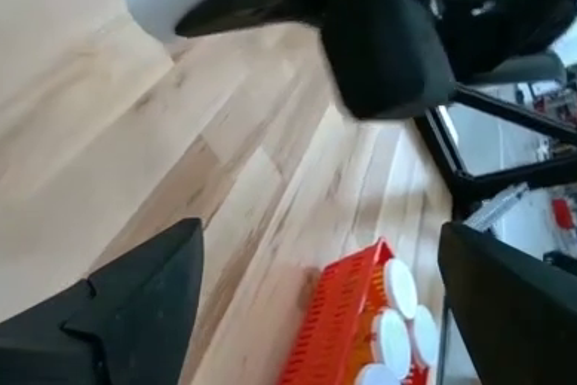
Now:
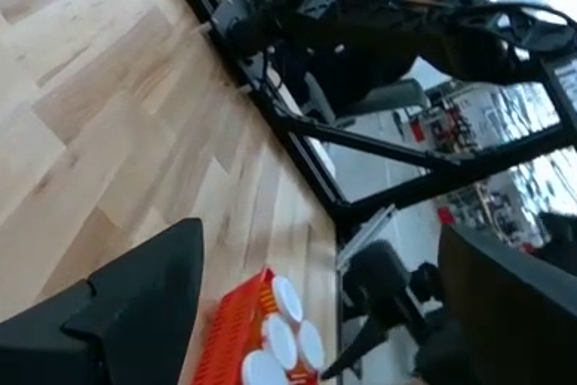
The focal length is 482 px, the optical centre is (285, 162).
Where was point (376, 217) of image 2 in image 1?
[501, 196]
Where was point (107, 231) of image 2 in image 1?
[209, 165]
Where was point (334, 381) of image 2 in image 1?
[435, 371]
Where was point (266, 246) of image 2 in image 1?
[377, 209]
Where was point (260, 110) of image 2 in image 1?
hidden
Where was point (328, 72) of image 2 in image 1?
[459, 37]
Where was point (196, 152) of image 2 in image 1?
[313, 93]
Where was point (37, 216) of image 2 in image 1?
[135, 134]
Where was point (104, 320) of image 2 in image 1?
on the gripper
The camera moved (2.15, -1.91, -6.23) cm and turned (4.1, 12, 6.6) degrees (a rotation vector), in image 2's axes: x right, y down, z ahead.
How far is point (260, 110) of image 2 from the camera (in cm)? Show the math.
In image 1: hidden, so can't triangulate
Depth by eye ~ 76.0 cm
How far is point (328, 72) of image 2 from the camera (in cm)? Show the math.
In image 1: (459, 37)
Lens distortion: small
With the camera's turn undone = (459, 37) rotated by (-4.1, -12, -6.6) degrees = (337, 66)
Shift in x = 337 - 328 = 9 px, too small to triangulate
Depth by eye ~ 226.4 cm
